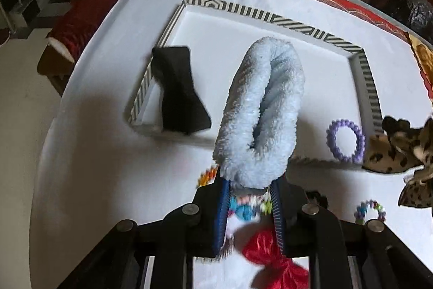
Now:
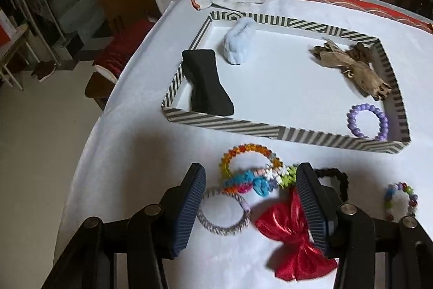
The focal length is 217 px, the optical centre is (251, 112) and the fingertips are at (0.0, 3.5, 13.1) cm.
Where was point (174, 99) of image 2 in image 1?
[141, 108]
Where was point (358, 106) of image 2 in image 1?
[338, 122]
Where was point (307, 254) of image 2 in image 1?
[291, 277]
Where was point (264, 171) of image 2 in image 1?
[248, 199]
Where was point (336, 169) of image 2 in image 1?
[316, 192]
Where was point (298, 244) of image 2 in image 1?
[283, 269]
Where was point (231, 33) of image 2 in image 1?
[207, 22]
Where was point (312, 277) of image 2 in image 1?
out of view
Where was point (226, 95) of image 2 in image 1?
[201, 106]
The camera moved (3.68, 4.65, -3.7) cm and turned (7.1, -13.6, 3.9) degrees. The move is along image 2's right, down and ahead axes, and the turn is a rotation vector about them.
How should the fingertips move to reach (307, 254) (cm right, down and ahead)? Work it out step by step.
In image 1: (291, 277)
Lens distortion: too large to triangulate
Depth by eye ≈ 18.0 cm
Right of the camera ≈ 5.6 cm
Down from the camera ≈ 14.4 cm
Offset = (right, down, depth) - fingertips = (5.6, 14.4, 18.0) - (0.0, 3.5, 13.1) = (5.6, 10.9, 4.9) cm
Is that point where the fingertips would close? no
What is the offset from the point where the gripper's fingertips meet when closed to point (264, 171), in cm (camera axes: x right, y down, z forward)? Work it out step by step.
In image 1: (248, 199)
Lens distortion: small
With the camera's turn undone = (248, 199) rotated by (-7.1, 13.6, -3.9) degrees = (309, 233)
Shift in y = 233 - 171 = 62 px
Pixels from centre = 233 - 112 = 121 px
Depth = (focal length · move down - pixels from centre · move ahead) / shift = (217 · 4.65 - 121 · (-3.7)) / 62 = (1009.05 - (-447.7)) / 62 = 1456.75 / 62 = 23.5 cm
Right of the camera ≈ 1.4 cm
Down from the camera ≈ 6.6 cm
Offset = (right, down, depth) - fingertips = (1.4, 6.6, 23.5) - (0.0, 3.5, 13.1) = (1.4, 3.1, 10.4) cm
Is that point where the fingertips would close? no
